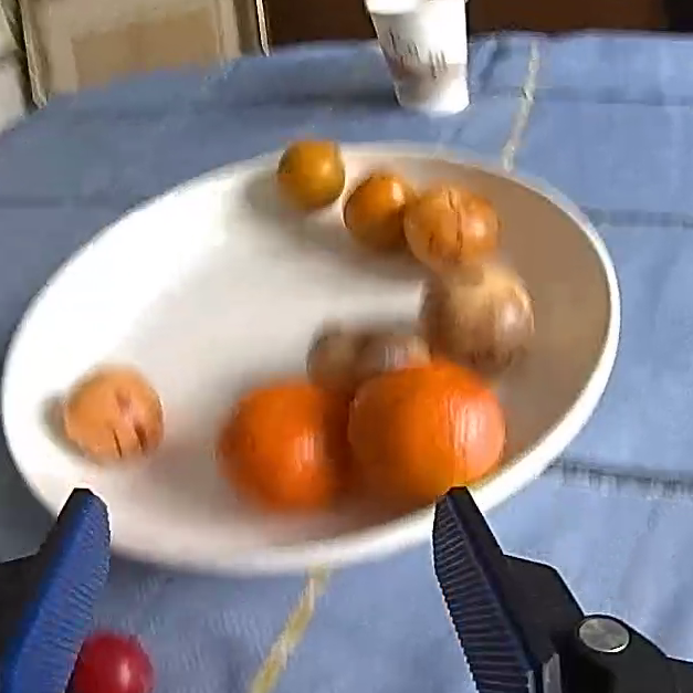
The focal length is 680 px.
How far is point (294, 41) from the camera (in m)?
1.320
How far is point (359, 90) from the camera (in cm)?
53.5
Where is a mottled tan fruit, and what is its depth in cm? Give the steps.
Location: (113, 416)
Endpoints: (62, 413), (163, 413)
Span in the image = 163 - 62 = 101 px
Physical span: about 4.0 cm
Distance from the camera = focal length * physical span / span in the image = 680 * 4.0 / 101 = 26.9 cm
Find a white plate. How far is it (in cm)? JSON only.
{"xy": [211, 286], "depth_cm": 34.9}
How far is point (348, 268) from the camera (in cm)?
33.3
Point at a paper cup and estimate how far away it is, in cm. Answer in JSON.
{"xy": [420, 17], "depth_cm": 41.8}
